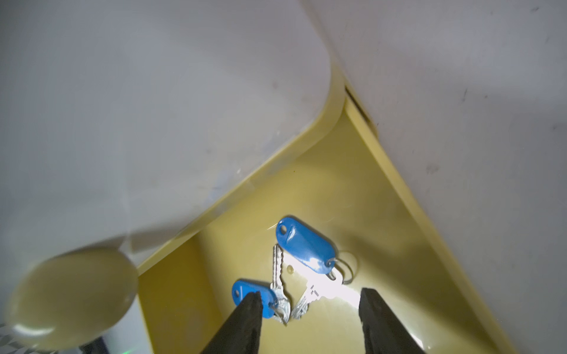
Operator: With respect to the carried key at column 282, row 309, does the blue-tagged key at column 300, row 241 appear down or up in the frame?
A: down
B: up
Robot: B
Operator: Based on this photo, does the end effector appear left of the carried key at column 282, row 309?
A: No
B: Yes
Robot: A
